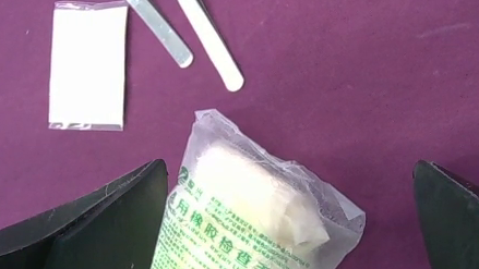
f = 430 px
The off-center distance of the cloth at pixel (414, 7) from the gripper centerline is 2 inches to the right.
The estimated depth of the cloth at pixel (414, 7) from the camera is 7 inches.
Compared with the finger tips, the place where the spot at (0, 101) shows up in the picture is higher.
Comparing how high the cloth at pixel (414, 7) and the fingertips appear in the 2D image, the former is higher.
